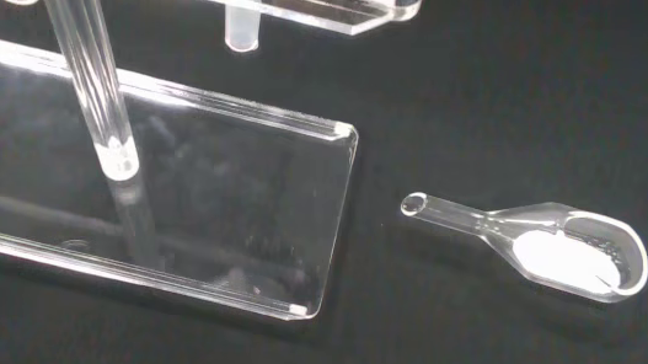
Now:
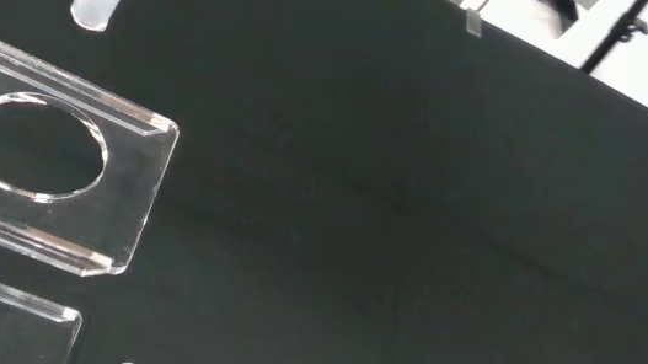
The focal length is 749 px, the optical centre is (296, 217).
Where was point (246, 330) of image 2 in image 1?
[570, 138]
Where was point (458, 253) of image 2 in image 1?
out of view
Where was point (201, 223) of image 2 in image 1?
[494, 4]
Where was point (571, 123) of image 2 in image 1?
out of view
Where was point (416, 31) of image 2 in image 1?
out of view
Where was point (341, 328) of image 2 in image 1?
out of view
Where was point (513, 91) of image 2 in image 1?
out of view
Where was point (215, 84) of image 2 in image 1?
out of view
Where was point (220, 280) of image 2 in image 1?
[528, 77]
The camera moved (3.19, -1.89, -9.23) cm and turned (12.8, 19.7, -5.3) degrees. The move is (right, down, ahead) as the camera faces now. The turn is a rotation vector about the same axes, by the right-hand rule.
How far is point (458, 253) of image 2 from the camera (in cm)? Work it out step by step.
In image 1: out of view, so can't triangulate
Depth by eye: about 61.1 cm
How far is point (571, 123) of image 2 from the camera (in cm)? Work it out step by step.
In image 1: out of view, so can't triangulate
Depth by eye: about 80.6 cm
